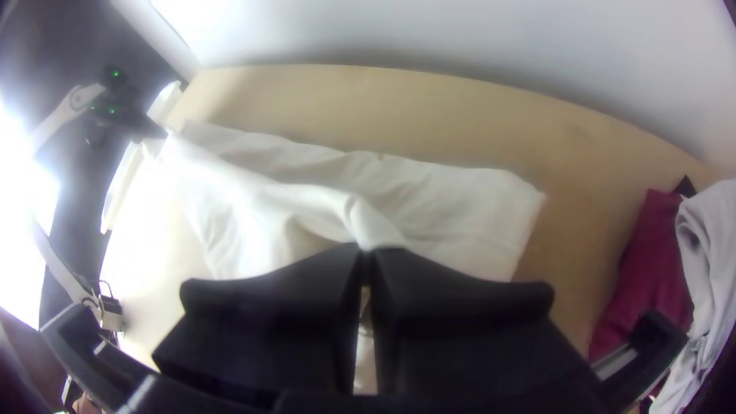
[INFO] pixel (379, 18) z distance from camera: 390 millimetres
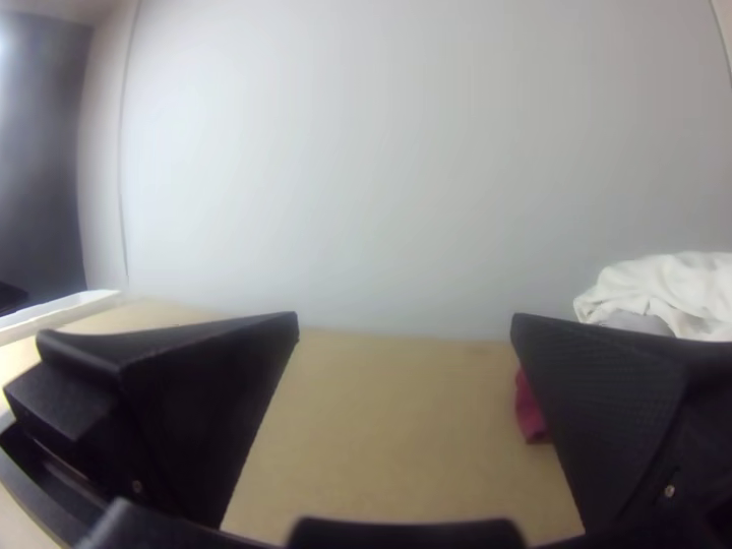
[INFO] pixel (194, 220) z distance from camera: 915 millimetres
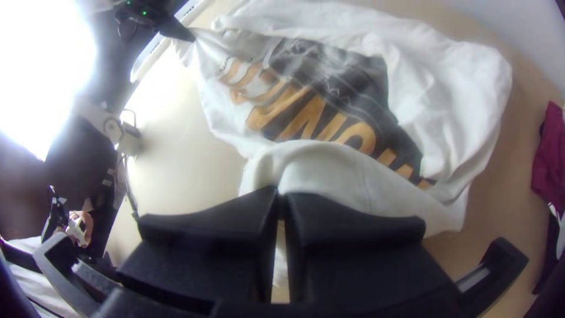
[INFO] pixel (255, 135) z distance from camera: 274 millimetres
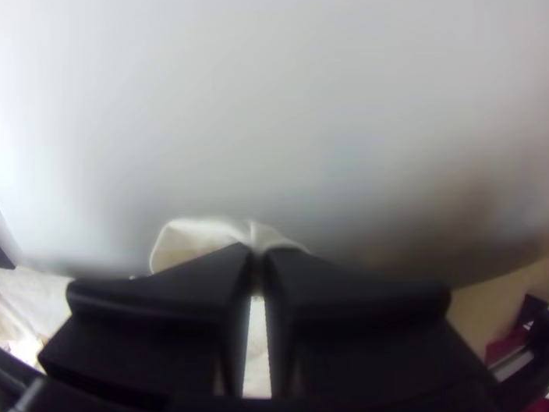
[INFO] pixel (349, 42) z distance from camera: 224 millimetres
